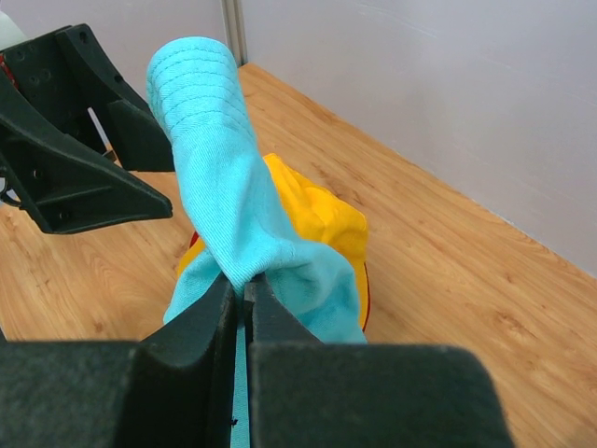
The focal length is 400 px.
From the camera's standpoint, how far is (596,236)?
586 mm

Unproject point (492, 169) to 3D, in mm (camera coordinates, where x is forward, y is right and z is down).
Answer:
(643, 295, -84)

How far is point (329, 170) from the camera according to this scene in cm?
74.7

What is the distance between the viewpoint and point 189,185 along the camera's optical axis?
0.460ft

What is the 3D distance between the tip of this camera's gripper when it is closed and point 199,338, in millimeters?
69

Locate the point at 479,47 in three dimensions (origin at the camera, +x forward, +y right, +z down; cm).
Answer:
(54.4, 23.6, -23.2)

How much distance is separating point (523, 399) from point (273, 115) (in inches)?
25.01

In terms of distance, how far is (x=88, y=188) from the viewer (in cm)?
22.1

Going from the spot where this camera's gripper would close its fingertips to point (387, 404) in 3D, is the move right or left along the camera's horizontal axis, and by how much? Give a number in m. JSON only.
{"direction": "right", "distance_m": 0.027}

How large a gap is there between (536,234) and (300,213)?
47.1 cm

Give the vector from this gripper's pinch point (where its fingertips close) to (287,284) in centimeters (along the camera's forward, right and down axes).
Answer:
(0.3, 1.6, 0.4)

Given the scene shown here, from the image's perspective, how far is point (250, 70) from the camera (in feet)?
3.04

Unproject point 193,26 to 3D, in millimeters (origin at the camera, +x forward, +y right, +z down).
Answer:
(819, -221, -415)

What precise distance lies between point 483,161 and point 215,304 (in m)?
0.64

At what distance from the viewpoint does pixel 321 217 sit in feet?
1.20

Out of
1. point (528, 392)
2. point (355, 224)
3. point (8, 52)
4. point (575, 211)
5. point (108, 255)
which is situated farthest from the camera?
point (108, 255)

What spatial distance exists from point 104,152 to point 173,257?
381 mm

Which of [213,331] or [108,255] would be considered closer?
[213,331]

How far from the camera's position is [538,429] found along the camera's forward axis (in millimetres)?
509

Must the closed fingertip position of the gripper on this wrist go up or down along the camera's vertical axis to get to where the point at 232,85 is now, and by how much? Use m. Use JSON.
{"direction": "up", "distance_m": 0.078}

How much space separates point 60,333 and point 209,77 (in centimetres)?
55.3

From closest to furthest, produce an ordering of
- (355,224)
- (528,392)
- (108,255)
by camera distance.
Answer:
(355,224), (528,392), (108,255)

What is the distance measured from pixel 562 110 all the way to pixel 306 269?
0.51 m

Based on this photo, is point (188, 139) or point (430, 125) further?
point (430, 125)

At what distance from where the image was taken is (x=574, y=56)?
18.76 inches

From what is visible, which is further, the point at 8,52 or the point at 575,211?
the point at 575,211

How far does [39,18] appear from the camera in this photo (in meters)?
0.61
